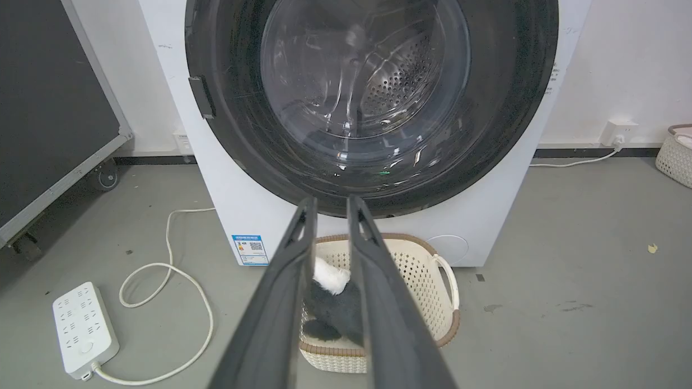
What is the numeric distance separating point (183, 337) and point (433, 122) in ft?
2.212

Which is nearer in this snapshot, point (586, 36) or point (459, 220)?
point (459, 220)

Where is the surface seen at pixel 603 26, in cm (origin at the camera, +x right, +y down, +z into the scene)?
(78.6, -51.6, 78.9)

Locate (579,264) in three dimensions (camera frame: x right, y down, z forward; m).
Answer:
(0.599, 0.180, 0.694)

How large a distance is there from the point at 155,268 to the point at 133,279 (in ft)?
0.184

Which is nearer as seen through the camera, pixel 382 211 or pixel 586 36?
pixel 382 211

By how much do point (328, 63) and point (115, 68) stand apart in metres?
0.973

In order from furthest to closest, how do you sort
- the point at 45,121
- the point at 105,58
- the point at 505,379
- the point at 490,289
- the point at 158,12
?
the point at 105,58, the point at 45,121, the point at 490,289, the point at 505,379, the point at 158,12

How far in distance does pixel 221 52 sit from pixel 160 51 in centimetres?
9.9

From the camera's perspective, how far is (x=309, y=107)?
1.509 feet

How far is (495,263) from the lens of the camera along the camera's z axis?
708mm

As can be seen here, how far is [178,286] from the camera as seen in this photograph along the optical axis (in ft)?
2.235

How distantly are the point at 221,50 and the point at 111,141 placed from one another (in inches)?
37.18

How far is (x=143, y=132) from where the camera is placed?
3.525 ft

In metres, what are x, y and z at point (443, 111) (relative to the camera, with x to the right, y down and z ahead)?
(0.159, -0.136, 0.447)

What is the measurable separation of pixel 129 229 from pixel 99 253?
0.105 meters

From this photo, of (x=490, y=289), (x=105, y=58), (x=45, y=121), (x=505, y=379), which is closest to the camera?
(x=505, y=379)

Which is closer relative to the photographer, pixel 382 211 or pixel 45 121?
pixel 382 211

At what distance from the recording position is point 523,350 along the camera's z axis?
21.31 inches

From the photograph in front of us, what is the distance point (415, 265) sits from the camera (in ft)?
1.937

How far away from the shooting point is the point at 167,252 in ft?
2.539

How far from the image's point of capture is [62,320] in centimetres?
58.6

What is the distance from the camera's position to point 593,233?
0.772 metres
